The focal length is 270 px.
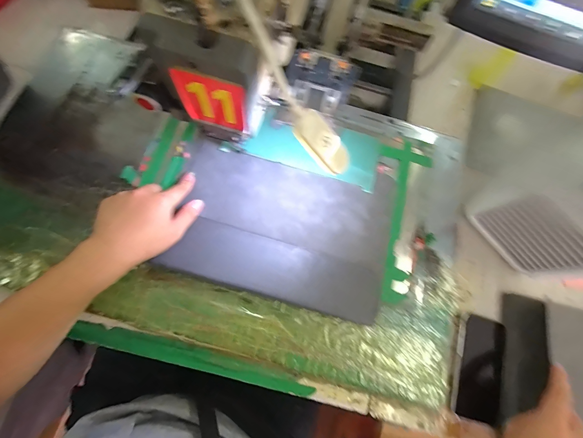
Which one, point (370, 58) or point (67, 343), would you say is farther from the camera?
point (67, 343)

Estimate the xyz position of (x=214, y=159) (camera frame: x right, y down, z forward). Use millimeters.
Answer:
(-131, -100, 451)

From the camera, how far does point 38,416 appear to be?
684 mm

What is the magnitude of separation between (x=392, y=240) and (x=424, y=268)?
0.210 ft

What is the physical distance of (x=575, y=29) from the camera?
30.5 cm

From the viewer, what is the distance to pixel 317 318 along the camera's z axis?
392 millimetres

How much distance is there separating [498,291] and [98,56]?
2.662ft

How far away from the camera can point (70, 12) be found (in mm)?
546

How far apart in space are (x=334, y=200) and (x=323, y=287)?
145 millimetres

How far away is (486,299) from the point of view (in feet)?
1.416

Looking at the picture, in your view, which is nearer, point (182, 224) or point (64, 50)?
point (182, 224)

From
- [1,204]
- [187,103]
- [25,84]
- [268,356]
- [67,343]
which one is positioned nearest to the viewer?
[187,103]

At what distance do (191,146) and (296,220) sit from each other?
219 millimetres

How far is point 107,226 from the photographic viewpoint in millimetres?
323

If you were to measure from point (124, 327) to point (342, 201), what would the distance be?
0.375 meters

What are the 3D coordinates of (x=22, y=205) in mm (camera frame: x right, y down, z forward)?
(-422, -21, 416)

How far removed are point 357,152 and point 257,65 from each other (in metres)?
0.261

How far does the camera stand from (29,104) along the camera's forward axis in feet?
1.486

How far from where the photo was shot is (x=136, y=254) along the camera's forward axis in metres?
0.335

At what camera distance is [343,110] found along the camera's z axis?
0.488m

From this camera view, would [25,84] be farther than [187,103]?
Yes

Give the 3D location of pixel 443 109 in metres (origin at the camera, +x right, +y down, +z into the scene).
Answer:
(0.305, -0.219, 0.531)

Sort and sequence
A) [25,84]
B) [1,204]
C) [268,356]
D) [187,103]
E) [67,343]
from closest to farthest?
[187,103] → [268,356] → [1,204] → [25,84] → [67,343]
